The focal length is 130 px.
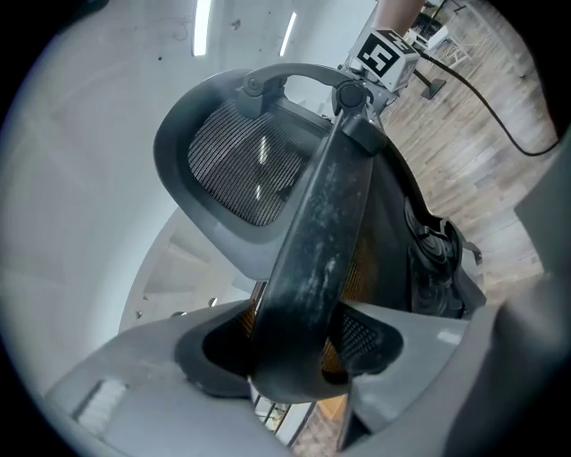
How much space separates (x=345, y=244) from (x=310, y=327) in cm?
6.7

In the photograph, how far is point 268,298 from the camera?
8.7cm

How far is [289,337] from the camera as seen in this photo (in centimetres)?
8.2

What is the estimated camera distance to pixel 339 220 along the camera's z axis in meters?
0.100

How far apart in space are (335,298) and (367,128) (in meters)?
0.166

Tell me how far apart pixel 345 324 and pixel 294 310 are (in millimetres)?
39

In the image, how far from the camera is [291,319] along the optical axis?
85 millimetres

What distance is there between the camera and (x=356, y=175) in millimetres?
108

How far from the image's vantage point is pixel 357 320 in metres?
0.070

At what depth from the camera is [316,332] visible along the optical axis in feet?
0.277

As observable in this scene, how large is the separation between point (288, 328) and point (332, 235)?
0.247ft

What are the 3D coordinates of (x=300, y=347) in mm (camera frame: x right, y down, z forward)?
(9, 88, 81)

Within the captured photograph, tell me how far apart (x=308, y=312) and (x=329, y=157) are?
127 mm

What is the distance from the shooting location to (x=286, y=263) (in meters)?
0.092

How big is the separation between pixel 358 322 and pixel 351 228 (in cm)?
6.8

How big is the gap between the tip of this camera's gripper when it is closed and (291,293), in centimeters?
2.3

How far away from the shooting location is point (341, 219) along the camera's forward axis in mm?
101

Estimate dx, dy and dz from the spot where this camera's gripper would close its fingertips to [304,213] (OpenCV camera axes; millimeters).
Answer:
(5, -65, -11)

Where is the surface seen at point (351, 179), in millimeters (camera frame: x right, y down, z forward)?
(56, -44, 107)

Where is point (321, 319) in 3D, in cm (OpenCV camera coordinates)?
(2.5, 6.6, 8.7)
